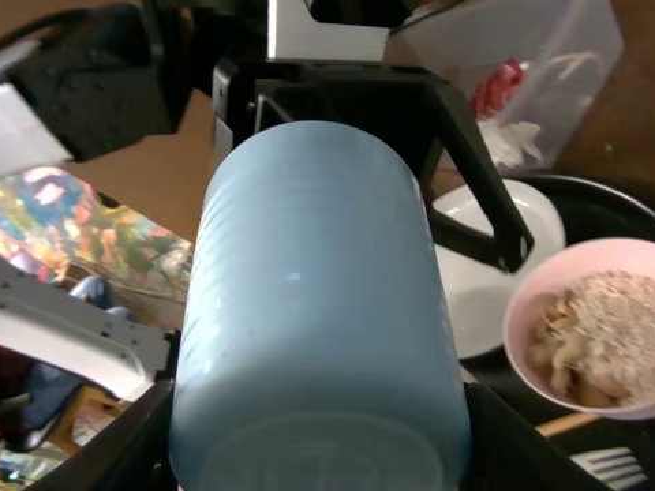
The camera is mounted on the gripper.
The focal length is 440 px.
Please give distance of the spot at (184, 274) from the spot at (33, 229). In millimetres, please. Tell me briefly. Around 903 mm, point to point.
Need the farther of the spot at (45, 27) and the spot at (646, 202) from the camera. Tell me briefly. It's the spot at (646, 202).
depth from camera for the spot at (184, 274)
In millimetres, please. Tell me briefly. Depth: 2831 mm.
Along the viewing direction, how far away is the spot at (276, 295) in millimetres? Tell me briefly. 78 mm or so.
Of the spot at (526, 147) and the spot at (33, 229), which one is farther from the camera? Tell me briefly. Looks like the spot at (33, 229).
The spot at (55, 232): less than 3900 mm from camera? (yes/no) Yes.
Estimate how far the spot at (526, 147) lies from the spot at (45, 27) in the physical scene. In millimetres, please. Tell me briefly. 390 mm or so.
